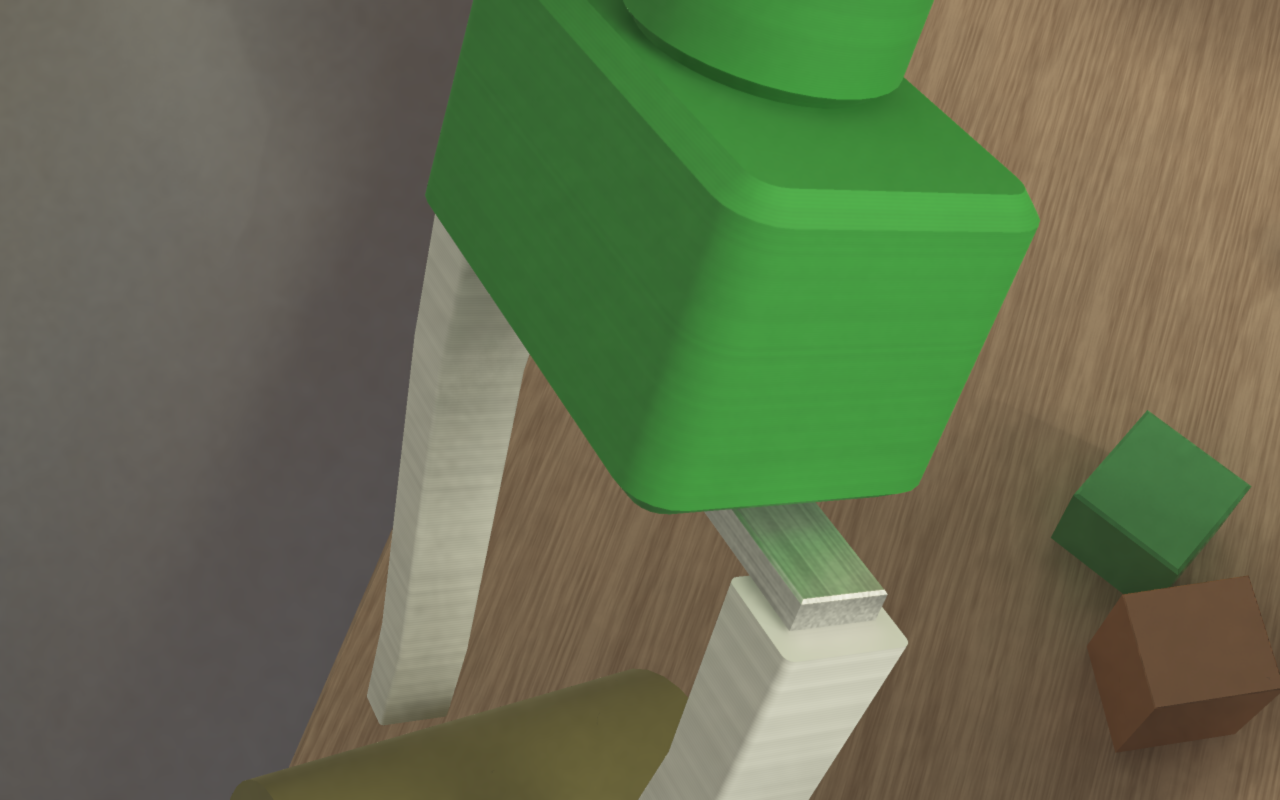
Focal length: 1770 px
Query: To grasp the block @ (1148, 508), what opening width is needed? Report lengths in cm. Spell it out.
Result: Five centimetres
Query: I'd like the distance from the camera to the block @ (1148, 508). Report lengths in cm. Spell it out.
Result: Sixty-three centimetres
